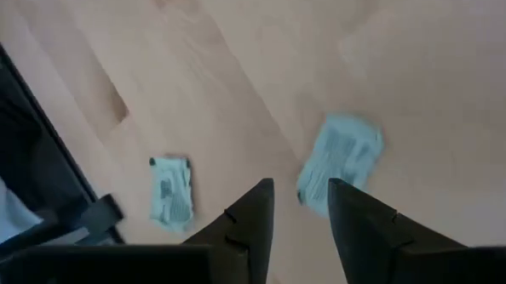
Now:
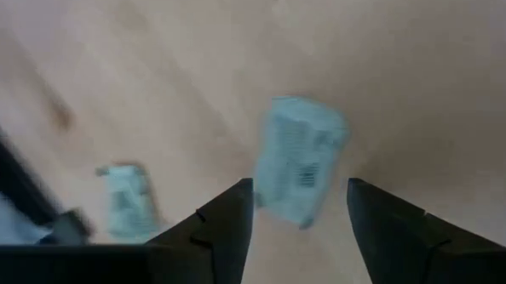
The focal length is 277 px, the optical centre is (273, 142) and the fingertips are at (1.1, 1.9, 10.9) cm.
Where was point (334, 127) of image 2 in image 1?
[373, 142]
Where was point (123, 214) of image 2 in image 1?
[165, 202]
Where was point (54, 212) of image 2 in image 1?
[94, 196]
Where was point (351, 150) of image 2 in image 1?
[386, 161]
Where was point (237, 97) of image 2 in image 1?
[295, 110]
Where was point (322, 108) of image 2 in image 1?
[366, 125]
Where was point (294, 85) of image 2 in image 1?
[346, 105]
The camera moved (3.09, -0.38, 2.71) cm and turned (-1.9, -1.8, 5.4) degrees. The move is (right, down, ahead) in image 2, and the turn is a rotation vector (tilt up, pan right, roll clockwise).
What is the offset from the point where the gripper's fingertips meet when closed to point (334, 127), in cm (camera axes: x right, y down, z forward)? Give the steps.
Match in image 1: (373, 142)
Lens distortion: small
Without the rotation = (373, 142) rotated by (1.9, 1.8, -5.4) degrees = (382, 123)
Parallax in x = 382 - 334 = 48 px
Pixels from centre = 382 - 273 = 109 px
Depth = (focal length * move right - pixels from centre * move ahead) / parallax = (277 * 3.09 - 109 * 2.71) / 48 = (855.93 - 295.39) / 48 = 560.54 / 48 = 11.7 cm
Right of the camera = (x - centre x) * depth / focal length = (334 - 273) * 11.7 / 277 = 2.6 cm
Down from the camera = (y - centre y) * depth / focal length = (127 - 142) * 11.7 / 277 = -0.6 cm
From the fingertips = (right, down, depth) - fingertips = (2.6, -0.6, 11.7) - (1.1, 1.9, 10.9) = (1.5, -2.5, 0.8) cm
Between the fingers? no
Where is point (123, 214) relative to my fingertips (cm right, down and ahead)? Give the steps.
Match in image 1: (165, 202)
Lens distortion: small
Without the rotation = (165, 202) rotated by (1.9, 1.8, -5.4) degrees = (181, 201)
Parallax in x = 181 - 123 = 58 px
Pixels from centre = 181 - 273 = -92 px
Depth = (focal length * move right - pixels from centre * move ahead) / parallax = (277 * 3.09 - (-92) * 2.71) / 58 = (855.93 - (-249.32)) / 58 = 1105.25 / 58 = 19.1 cm
Right of the camera = (x - centre x) * depth / focal length = (123 - 273) * 19.1 / 277 = -10.3 cm
Down from the camera = (y - centre y) * depth / focal length = (214 - 142) * 19.1 / 277 = 5.0 cm
From the fingertips = (right, down, depth) - fingertips = (-10.3, 5.0, 19.1) - (1.1, 1.9, 10.9) = (-11.4, 3.1, 8.2) cm
Between the fingers? no
